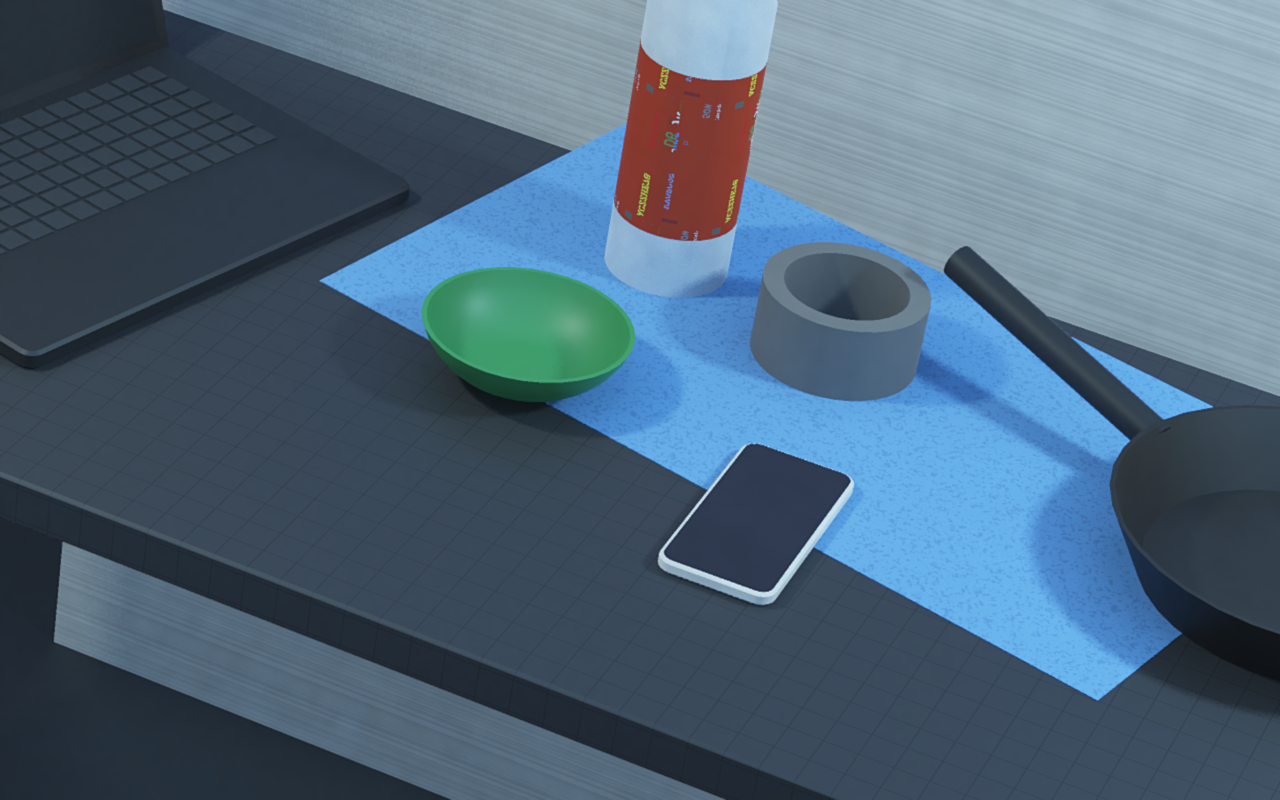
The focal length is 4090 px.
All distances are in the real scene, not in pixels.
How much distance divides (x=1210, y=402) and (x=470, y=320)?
17.74 inches

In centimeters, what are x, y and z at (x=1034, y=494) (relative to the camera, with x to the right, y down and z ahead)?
(22.6, 5.4, 234.5)

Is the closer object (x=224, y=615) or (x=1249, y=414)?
(x=1249, y=414)

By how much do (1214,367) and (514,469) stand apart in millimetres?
777

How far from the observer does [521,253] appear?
2.488 metres

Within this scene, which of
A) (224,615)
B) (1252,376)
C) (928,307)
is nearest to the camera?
(928,307)

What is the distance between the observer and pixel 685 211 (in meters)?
2.438

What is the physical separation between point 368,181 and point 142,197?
0.144 meters

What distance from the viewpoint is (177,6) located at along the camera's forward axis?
3120mm

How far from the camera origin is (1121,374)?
8.112 ft

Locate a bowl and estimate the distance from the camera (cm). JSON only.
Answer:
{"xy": [527, 332], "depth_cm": 240.0}

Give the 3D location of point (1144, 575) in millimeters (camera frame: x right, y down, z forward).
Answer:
(277, 96, 2249)

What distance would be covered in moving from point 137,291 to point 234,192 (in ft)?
0.445

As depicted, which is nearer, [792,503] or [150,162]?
[792,503]

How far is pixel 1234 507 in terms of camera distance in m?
2.358

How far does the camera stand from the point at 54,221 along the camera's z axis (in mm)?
2414

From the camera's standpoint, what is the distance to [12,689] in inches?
134.01

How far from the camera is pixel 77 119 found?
2.520 m
